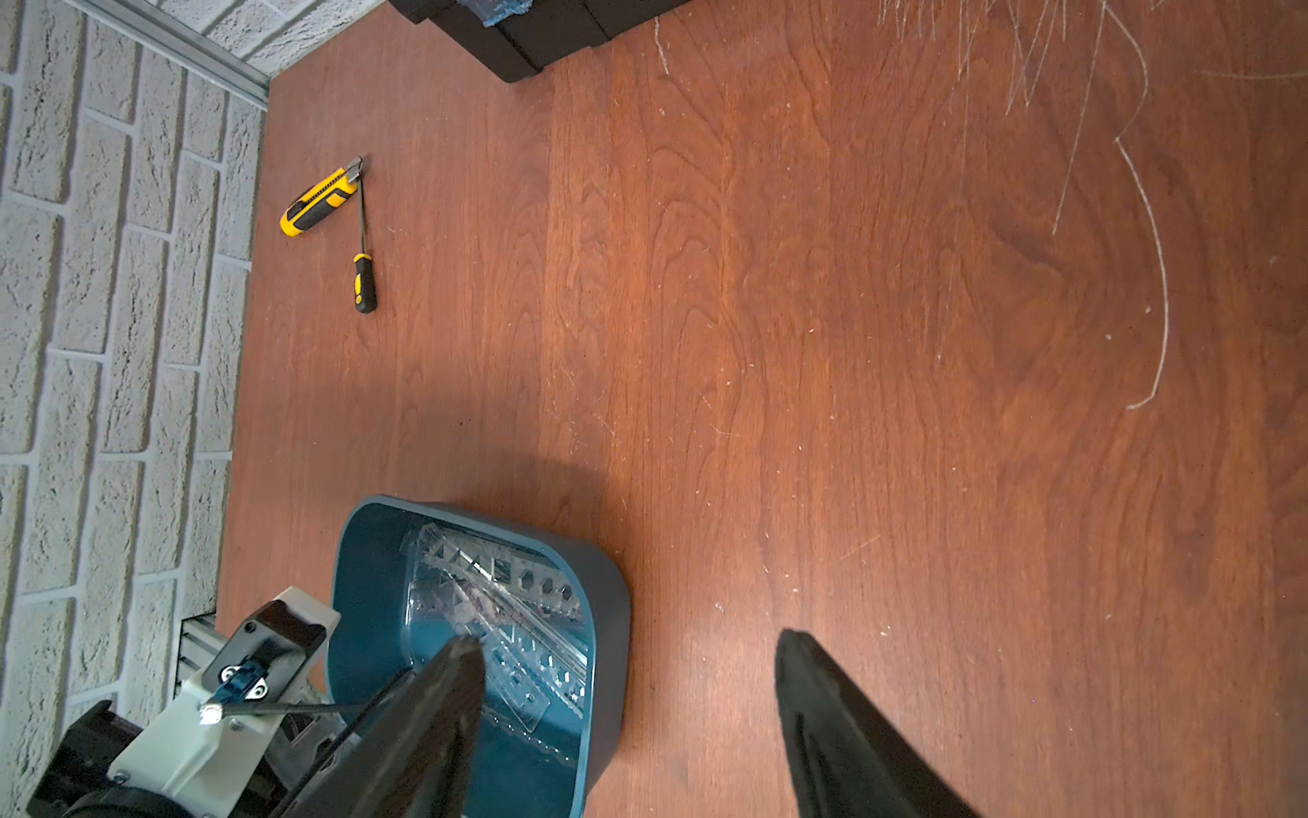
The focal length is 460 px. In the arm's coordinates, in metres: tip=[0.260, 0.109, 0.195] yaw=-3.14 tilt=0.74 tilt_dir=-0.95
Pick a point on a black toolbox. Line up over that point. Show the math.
Black toolbox: at (533, 38)
Spot straight below the gripper: (792, 537)
Error right in the image ≈ -0.172 m
Error up in the image ≈ 0.334 m
Image right, in the arm's axes = (cos(yaw), sin(yaw)) = (cos(-3.14), sin(-3.14)) = (-1.000, -0.002)
Image up, in the arm's axes = (-sin(yaw), cos(yaw)) = (0.002, -1.000)
Move = error right × image right + error up × image up = -0.172 × (-1.000, -0.002) + 0.334 × (0.002, -1.000) = (0.173, -0.334) m
Target = tip + move = (0.260, 0.109) + (0.173, -0.334) = (0.433, -0.225) m
Length of the move = √(0.173² + (-0.334)²) = 0.376 m
Lined up before the move (within 0.02 m)? 0.376 ≥ 0.02, so no
